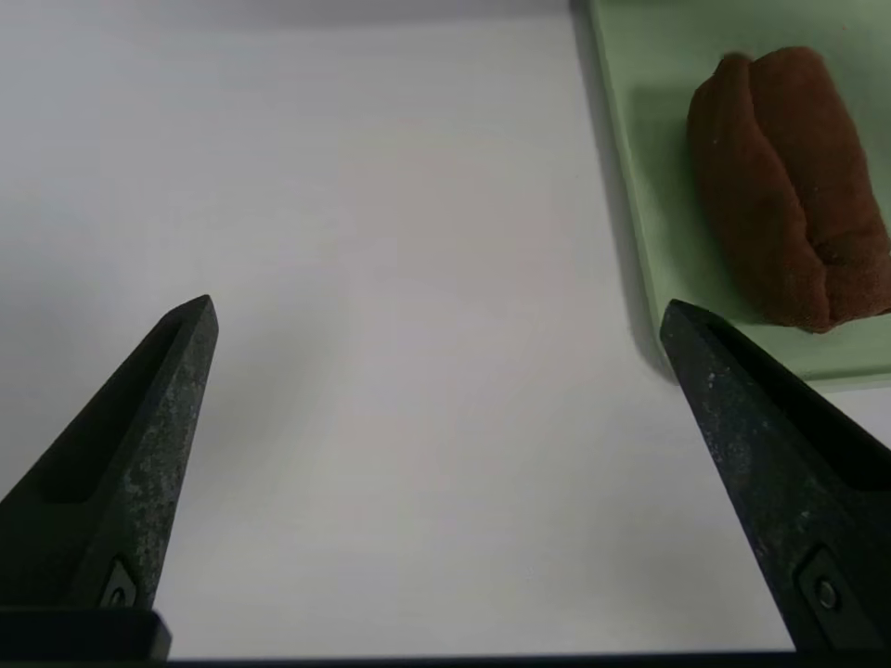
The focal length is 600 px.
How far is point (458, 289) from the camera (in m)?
0.300
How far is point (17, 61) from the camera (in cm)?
32.1
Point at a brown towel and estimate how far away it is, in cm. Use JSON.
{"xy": [787, 198], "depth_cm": 25.5}
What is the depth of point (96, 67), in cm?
32.2
